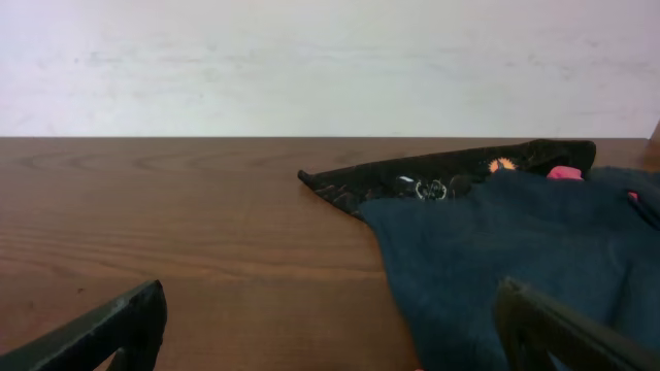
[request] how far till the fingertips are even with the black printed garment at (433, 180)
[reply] 34.7 cm forward.
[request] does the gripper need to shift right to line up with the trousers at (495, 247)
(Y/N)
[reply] Y
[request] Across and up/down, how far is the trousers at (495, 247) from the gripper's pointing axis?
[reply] You'd move 15.0 cm right and 10.5 cm down.
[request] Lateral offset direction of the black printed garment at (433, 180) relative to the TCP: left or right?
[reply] The answer is right.
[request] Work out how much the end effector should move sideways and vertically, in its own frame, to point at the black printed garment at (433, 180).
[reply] Move 14.3 cm right and 11.4 cm down.
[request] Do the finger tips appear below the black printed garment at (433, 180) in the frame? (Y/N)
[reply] Y.
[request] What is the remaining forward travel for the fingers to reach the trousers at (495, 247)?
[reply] Something like 17.7 cm.
